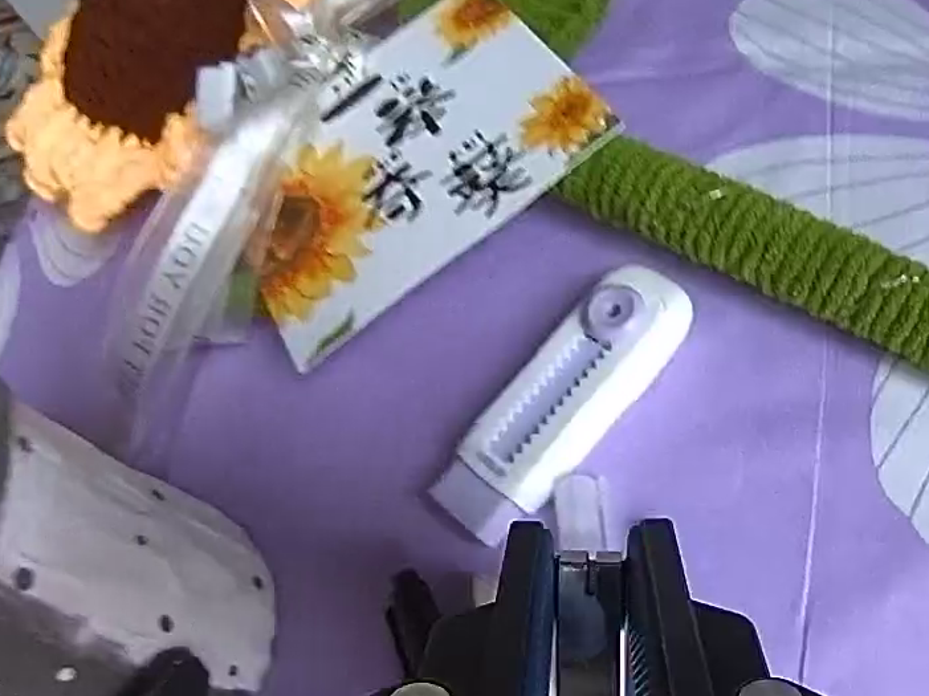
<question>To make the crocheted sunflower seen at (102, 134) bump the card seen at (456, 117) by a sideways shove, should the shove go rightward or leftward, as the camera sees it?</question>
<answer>rightward</answer>
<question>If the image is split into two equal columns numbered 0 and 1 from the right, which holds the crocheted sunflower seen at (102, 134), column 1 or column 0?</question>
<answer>column 1</answer>
